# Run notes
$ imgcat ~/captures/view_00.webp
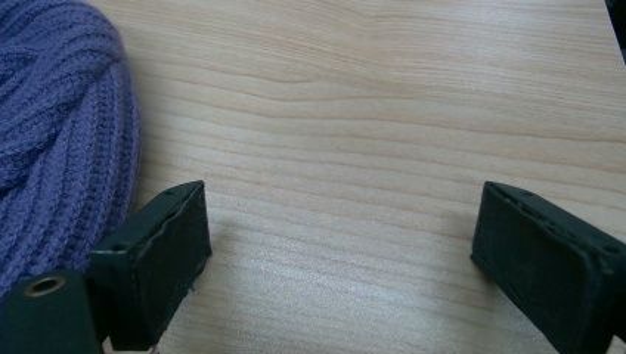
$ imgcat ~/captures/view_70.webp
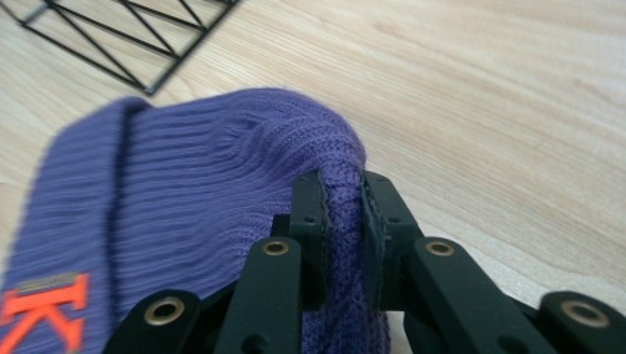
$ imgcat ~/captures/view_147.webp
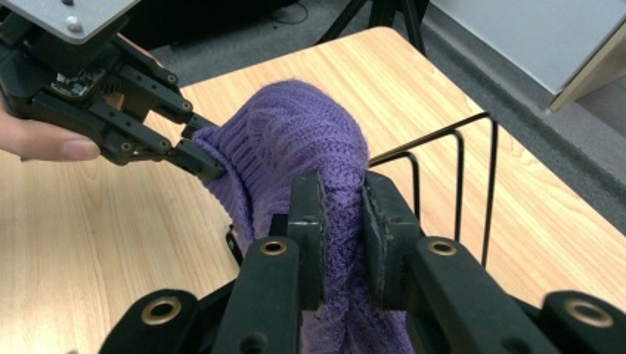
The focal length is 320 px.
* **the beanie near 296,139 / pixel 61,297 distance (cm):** 29.1
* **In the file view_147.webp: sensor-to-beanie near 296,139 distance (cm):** 13.5
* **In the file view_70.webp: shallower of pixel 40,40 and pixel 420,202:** pixel 420,202
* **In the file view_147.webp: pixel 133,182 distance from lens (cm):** 35.2
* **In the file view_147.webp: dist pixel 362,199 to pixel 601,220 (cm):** 38.4
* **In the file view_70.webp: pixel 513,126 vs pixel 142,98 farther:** pixel 142,98
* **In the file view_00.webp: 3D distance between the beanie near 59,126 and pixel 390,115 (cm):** 11.0
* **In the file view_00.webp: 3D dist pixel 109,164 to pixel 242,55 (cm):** 7.5
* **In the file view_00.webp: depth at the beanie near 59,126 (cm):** 9.4
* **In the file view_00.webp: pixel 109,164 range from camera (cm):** 9.4
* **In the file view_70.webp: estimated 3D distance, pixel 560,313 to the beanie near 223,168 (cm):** 15.0
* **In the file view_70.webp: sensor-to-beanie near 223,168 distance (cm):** 17.2
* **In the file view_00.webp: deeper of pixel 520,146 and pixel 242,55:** pixel 242,55
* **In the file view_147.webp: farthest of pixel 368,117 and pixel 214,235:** pixel 368,117
